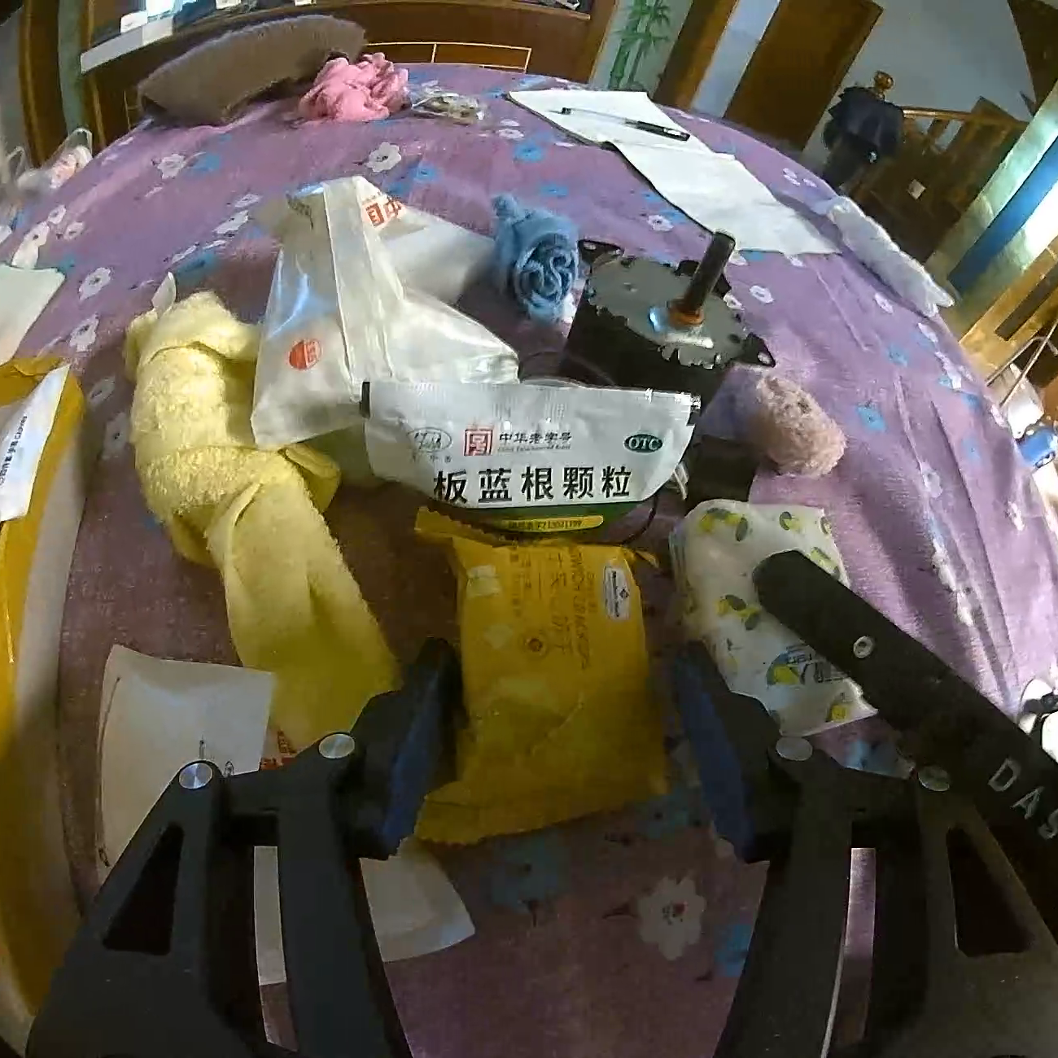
The direct distance between the yellow snack packet at (554,691) and the medicine sachet at (530,451) works out to 5.5cm.
The direct distance between the bench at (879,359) and the motor at (642,343) works out to 24.4cm.
From the image, the width of the medicine sachet is estimated at 3.6cm.
At its longest, the medicine sachet measures roughly 7.9cm.
